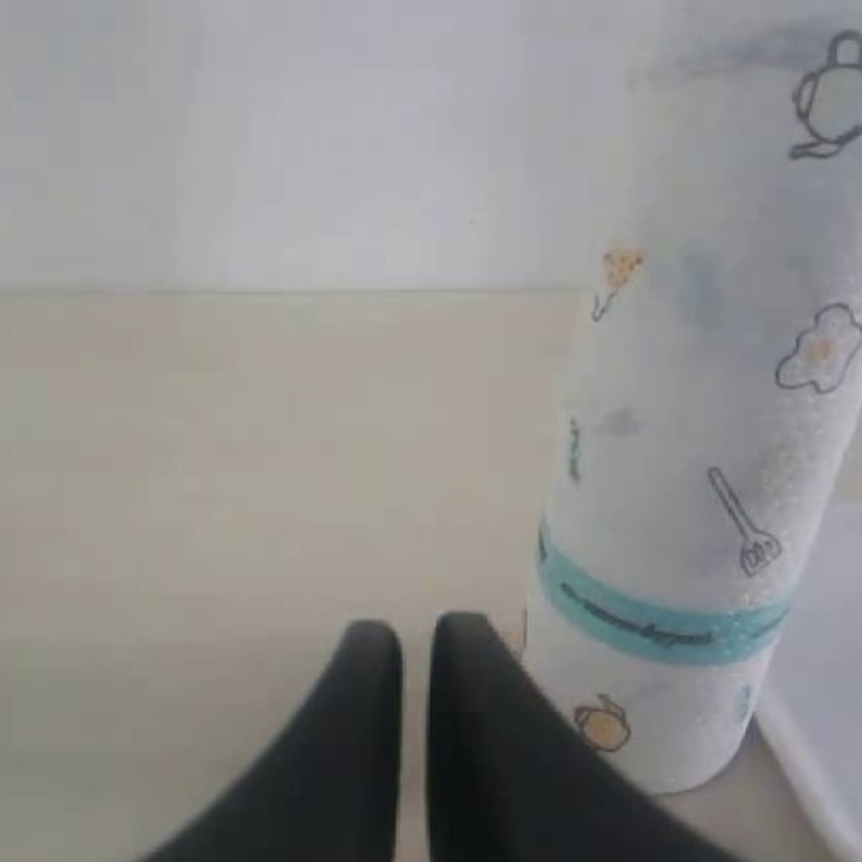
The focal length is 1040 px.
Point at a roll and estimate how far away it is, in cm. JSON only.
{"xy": [727, 405], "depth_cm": 26.2}
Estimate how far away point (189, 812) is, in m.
0.33
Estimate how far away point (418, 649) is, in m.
0.11
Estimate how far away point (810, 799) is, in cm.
34.5
